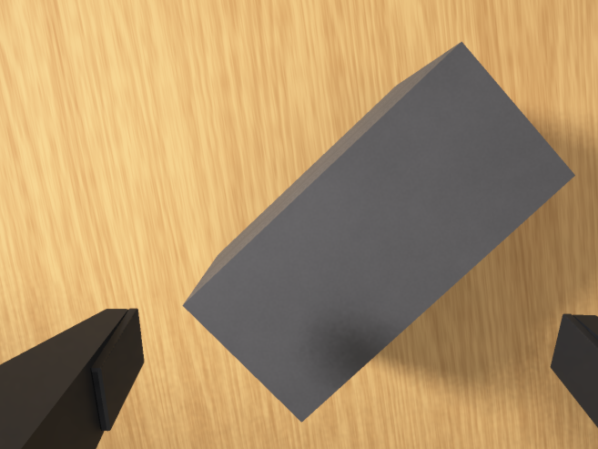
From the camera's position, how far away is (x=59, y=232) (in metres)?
0.192

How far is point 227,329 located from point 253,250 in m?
0.023

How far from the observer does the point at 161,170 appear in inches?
7.49

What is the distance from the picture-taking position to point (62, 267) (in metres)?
0.194

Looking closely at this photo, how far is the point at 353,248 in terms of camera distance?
12.6cm

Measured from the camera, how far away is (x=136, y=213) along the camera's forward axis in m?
0.192

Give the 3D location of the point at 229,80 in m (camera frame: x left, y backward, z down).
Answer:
(0.027, -0.187, -0.057)

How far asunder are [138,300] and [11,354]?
2.31 inches

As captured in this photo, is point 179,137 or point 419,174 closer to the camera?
point 419,174

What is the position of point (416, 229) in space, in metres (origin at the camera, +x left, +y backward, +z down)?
(-0.031, -0.126, 0.001)

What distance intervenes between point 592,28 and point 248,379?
20.1 centimetres

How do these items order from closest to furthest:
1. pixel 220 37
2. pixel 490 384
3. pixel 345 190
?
pixel 345 190 → pixel 220 37 → pixel 490 384

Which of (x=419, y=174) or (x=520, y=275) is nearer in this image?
(x=419, y=174)

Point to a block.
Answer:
(377,230)

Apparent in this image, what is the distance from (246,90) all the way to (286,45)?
24mm

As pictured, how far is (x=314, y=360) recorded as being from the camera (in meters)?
0.129

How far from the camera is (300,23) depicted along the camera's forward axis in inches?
7.27

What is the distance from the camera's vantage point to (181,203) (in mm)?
192
